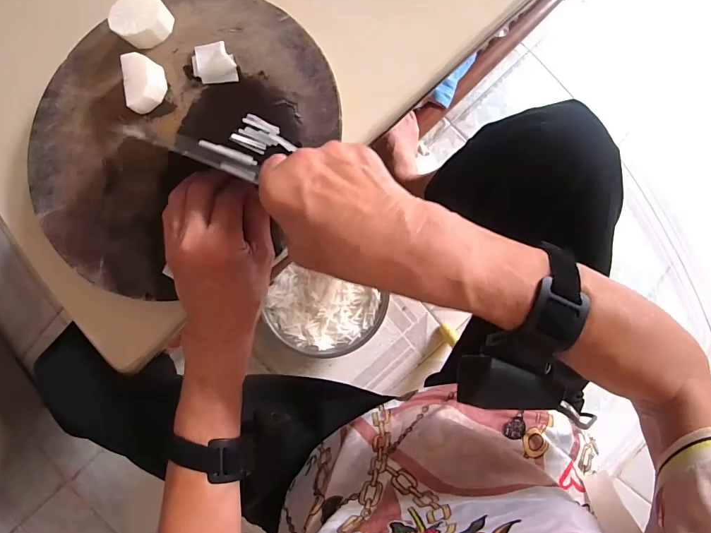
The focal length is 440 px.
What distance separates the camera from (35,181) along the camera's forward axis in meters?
0.339

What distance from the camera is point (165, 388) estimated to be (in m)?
0.389

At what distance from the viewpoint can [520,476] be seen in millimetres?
292

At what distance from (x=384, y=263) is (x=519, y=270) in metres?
0.075

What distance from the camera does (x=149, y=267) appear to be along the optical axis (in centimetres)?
33.9

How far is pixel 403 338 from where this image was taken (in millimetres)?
877

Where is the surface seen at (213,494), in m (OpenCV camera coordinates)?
(-0.101, 0.174, 0.284)

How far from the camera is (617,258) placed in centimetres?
88.2

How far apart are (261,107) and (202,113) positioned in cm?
5.3

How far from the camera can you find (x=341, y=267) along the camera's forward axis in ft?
0.766

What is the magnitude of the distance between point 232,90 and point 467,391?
0.303m

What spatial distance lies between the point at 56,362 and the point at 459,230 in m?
0.413

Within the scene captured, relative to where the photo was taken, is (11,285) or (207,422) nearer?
(207,422)

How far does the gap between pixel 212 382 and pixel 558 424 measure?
1.032ft

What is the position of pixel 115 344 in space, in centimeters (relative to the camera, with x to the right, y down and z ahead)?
(-23.8, 7.8, 38.3)

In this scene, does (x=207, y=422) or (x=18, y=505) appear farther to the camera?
(x=18, y=505)

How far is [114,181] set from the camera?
1.124ft

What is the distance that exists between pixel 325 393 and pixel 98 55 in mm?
441

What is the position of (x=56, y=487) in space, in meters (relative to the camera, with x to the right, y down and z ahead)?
(-0.755, 0.587, 0.829)

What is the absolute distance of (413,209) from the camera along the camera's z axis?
232 mm
